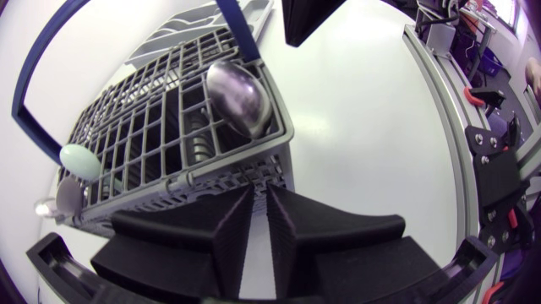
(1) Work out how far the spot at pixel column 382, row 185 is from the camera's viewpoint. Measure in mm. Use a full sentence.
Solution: Looking through the camera, the spot at pixel column 382, row 185 is about 166 millimeters away.
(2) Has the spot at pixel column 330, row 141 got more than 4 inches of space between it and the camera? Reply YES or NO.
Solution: YES.
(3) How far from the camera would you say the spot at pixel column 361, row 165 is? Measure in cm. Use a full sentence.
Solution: The camera sees the spot at pixel column 361, row 165 at a depth of 18.4 centimeters.
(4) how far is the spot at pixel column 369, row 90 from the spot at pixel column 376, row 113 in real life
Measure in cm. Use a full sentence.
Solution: From the spot at pixel column 376, row 113 to the spot at pixel column 369, row 90 it is 4.3 centimeters.
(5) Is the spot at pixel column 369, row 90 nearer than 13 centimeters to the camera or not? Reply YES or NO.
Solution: NO.
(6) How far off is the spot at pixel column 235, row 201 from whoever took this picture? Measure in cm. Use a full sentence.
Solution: From the viewpoint of this photo, the spot at pixel column 235, row 201 is 7.1 centimeters away.
